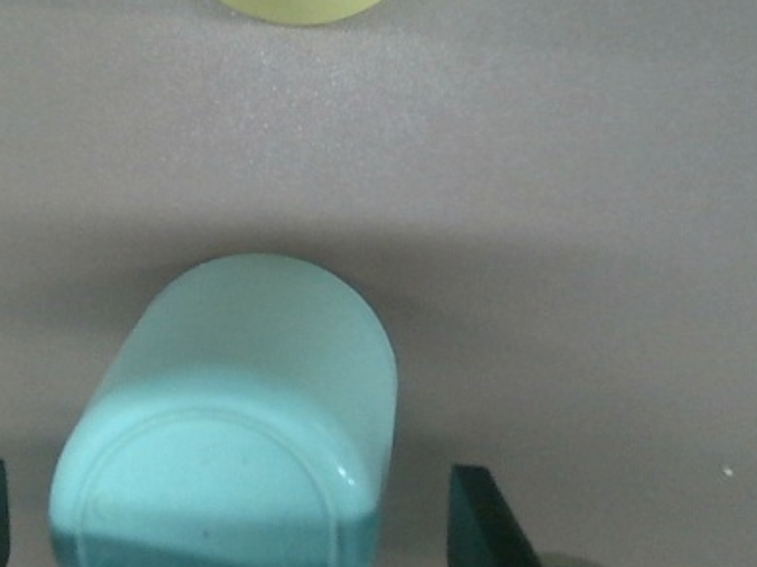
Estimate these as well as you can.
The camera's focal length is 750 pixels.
How far are you from the green cup located at [227, 449]? Measure from the fingertips. Report lengths in centimeters. Tell me briefly. -> The separation between the fingertips and the green cup located at [227, 449] measures 4.8 cm.
